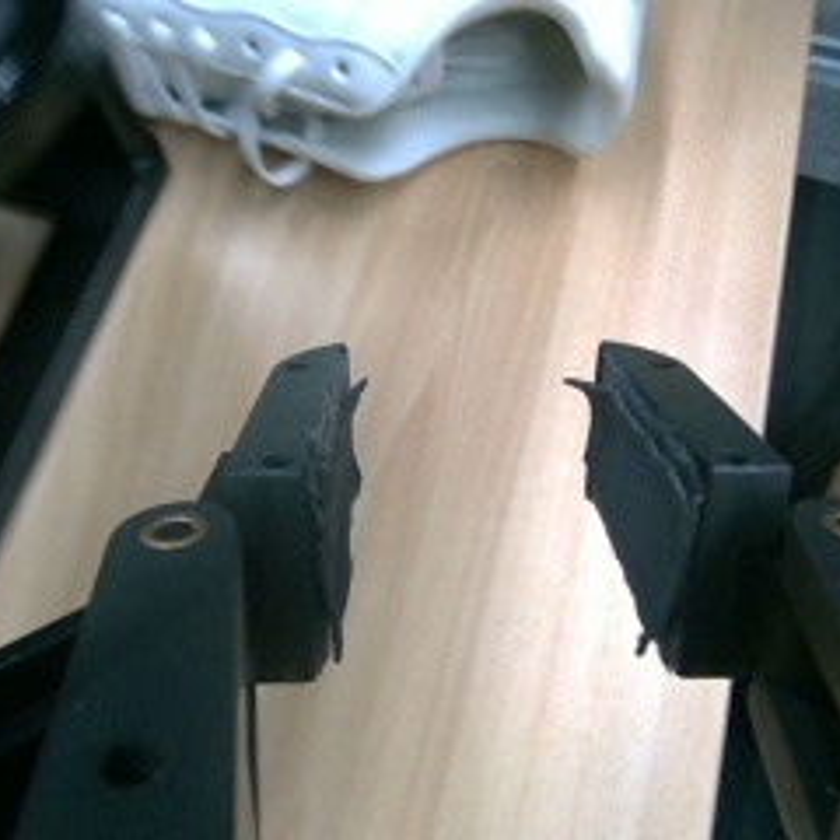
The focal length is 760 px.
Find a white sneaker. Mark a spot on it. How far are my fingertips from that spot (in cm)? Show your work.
Where the fingertips would meet: at (488, 433), depth ≈ 11.2 cm
White sneaker: at (351, 82), depth ≈ 24.0 cm
Forward = object depth − fingertip depth = 24.0 − 11.2 = 12.8 cm
Right of the fingertips ≈ -3.2 cm
Down from the fingertips ≈ -10.9 cm
Distance = √(forward² + right² + down²) = √(12.8² + (-3.2)² + (-10.9)²) = 17.1 cm
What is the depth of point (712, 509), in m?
0.08
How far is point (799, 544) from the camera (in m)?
0.07
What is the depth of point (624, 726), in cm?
24.3
